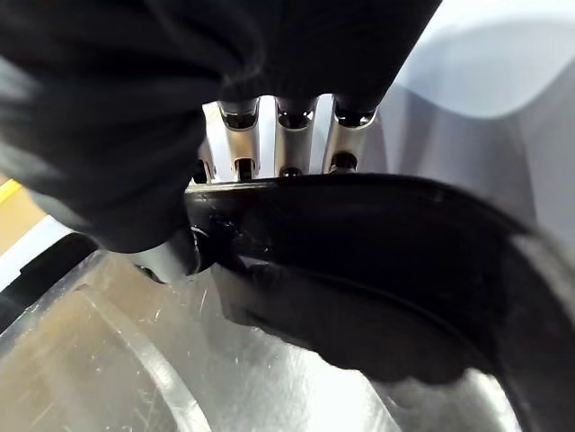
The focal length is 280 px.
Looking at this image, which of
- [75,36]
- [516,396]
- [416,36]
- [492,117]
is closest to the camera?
[75,36]

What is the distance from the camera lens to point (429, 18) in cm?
6.3

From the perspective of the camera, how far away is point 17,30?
0.124ft

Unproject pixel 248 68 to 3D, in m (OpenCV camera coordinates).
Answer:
(-0.006, -0.038, 0.066)

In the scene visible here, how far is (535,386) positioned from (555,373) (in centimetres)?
1.1

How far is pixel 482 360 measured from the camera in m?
0.12

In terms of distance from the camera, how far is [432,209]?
0.344 ft

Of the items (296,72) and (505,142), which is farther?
(505,142)

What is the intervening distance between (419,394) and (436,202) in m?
0.09

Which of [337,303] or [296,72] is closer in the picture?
[296,72]

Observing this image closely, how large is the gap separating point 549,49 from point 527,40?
0.42 inches

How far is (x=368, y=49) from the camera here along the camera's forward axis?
0.221ft

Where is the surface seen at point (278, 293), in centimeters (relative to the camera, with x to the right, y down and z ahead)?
(0.3, 3.2, 14.2)

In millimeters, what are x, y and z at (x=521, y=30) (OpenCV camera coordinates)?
(123, -99, 137)

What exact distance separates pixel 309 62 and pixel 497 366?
0.453ft

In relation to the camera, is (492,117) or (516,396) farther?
(492,117)

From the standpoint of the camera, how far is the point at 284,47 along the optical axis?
6.4cm

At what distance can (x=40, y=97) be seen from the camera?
42 mm

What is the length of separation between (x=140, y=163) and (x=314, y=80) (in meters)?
0.05

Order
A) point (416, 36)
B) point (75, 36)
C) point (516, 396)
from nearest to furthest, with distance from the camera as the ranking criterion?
point (75, 36) → point (416, 36) → point (516, 396)

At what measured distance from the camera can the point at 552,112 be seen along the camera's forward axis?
133mm

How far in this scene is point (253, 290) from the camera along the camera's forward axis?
0.15 metres

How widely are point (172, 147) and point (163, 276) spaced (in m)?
0.06
